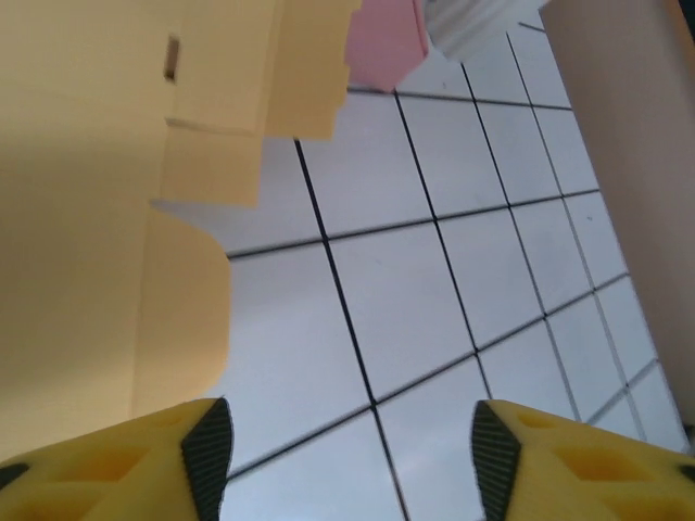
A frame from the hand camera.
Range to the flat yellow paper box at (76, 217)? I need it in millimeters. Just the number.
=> 184
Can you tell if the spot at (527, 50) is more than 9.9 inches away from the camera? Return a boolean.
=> true
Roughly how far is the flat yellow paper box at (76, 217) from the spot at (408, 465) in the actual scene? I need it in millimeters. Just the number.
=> 217
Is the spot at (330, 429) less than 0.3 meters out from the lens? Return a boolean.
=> true
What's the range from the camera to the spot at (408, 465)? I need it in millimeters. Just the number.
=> 251
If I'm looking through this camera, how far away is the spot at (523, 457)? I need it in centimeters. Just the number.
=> 6.9
